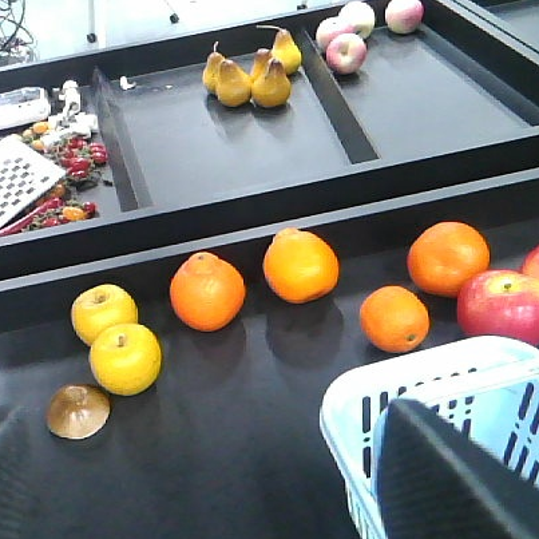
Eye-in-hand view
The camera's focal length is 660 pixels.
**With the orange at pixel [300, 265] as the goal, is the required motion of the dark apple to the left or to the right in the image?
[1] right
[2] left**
[2] left

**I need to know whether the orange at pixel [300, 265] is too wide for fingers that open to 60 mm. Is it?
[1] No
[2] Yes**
[2] Yes

